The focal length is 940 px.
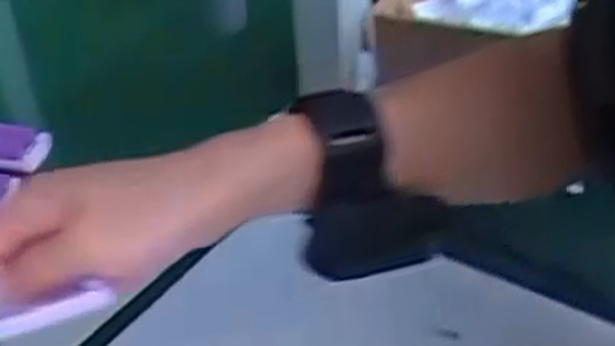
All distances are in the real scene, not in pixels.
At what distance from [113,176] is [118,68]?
586 millimetres

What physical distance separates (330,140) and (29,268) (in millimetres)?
146

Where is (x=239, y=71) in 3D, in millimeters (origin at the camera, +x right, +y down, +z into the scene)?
(-72, -108, 999)

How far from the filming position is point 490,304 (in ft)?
1.726

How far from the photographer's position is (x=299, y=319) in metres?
0.505

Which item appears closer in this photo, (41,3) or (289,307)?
(289,307)

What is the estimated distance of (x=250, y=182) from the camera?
418 millimetres

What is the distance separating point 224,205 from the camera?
16.44 inches

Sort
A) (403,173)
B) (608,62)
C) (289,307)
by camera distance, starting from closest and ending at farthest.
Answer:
(608,62), (403,173), (289,307)

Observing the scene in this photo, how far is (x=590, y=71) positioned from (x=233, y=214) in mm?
165

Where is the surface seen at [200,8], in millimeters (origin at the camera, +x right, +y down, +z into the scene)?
(-106, -164, 935)

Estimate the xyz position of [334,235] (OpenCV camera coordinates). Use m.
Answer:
(0.012, 0.028, 0.431)

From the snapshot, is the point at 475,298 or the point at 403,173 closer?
the point at 403,173

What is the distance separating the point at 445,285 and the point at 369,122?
13.0 cm

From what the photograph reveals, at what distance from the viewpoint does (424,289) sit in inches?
20.55

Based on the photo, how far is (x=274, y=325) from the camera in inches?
19.82

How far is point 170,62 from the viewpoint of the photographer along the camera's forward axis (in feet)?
3.178

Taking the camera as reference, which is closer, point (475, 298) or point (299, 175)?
point (299, 175)

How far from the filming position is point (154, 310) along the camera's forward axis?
1.660 feet

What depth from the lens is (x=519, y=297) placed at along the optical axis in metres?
0.528

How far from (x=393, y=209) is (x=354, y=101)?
0.179 ft

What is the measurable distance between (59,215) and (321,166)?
0.392 ft

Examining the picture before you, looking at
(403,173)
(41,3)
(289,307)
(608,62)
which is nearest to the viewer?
(608,62)
